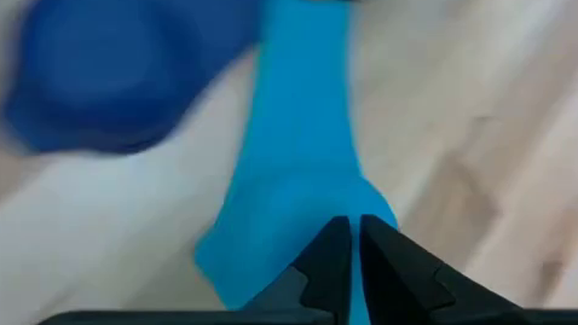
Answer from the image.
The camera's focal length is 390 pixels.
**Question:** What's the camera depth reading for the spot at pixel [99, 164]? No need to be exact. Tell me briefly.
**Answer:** The depth of the spot at pixel [99, 164] is 107 mm.

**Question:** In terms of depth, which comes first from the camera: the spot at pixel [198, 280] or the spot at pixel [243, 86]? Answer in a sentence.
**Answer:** Between the spot at pixel [198, 280] and the spot at pixel [243, 86], the one that comes first in depth is the spot at pixel [198, 280].

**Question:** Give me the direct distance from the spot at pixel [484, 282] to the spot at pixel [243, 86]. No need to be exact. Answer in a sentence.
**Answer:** The spot at pixel [484, 282] and the spot at pixel [243, 86] are 109 mm apart.

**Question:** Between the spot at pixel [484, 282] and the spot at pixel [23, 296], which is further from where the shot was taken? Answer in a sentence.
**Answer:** Between the spot at pixel [23, 296] and the spot at pixel [484, 282], the object deeper in the scene is the spot at pixel [484, 282].

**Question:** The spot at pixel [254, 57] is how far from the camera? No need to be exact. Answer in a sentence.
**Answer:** The distance between the lens and the spot at pixel [254, 57] is 138 mm.

